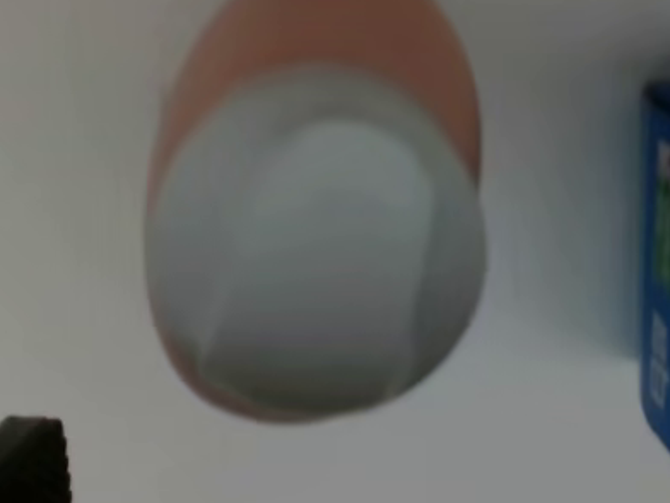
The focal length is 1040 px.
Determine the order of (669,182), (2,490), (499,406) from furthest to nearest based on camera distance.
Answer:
(499,406) > (669,182) > (2,490)

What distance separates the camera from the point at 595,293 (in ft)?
0.71

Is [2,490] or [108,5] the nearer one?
[2,490]

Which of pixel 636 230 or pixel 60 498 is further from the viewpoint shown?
pixel 636 230

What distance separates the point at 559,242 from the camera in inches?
8.31

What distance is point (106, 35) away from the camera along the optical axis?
193 mm

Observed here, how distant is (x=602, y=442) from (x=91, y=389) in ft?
0.36

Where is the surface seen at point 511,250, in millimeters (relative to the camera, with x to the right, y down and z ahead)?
(36, 0, 211)

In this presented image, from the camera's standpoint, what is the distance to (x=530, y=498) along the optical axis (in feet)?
0.76

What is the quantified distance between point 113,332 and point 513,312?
0.08 m

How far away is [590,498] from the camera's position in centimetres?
23.2

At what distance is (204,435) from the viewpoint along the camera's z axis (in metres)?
0.22

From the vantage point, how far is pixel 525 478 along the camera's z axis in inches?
9.04

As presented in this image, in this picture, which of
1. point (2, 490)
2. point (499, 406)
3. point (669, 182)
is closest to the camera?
point (2, 490)

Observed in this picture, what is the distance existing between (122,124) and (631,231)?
10.4 cm

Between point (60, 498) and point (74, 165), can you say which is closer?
point (60, 498)

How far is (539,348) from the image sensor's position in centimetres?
21.9

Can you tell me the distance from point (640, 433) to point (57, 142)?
0.14 meters

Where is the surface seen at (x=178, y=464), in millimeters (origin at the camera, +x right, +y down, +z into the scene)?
(-33, 45, 225)

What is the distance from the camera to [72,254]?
207 millimetres

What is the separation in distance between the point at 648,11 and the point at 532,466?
99 millimetres

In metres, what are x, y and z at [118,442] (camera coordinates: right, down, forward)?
(-0.045, 0.039, 0.222)

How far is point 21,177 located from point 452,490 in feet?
0.37
